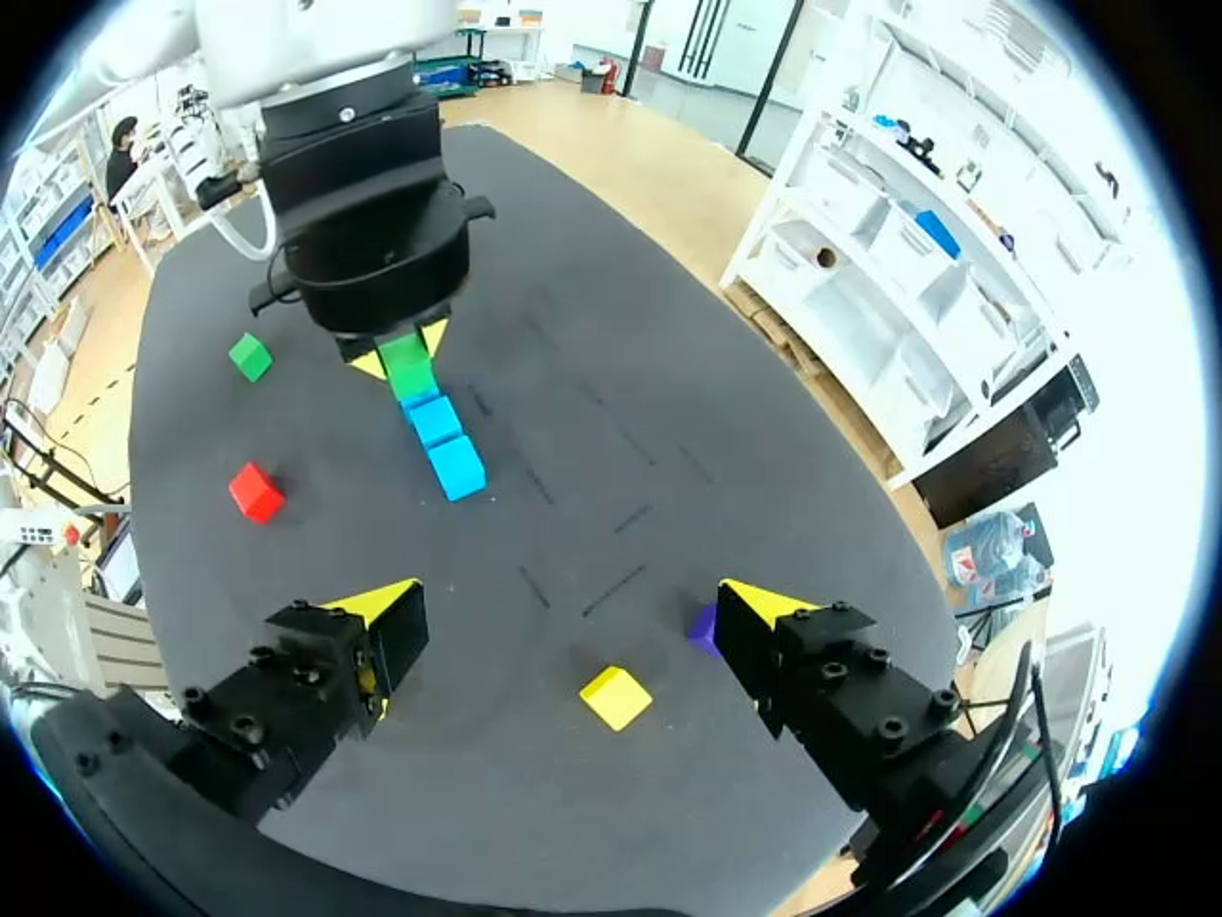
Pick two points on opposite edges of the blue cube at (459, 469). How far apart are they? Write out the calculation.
Real size ≈ 3.8 cm
Endpoints: (447, 442), (470, 494)
Apparent size = √((470 - 447)² + (494 - 442)²) = 57 px
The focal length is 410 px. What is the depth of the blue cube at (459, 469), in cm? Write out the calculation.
Distance = focal length × real size / apparent size = 410 × 3.8 / 57 = 27.3 cm
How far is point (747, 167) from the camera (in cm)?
246.0
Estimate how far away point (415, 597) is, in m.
0.10
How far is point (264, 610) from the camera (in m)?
0.21
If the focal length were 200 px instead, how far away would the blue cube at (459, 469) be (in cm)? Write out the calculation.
Distance = focal length × real size / apparent size = 200 × 3.8 / 57 = 13.3 cm
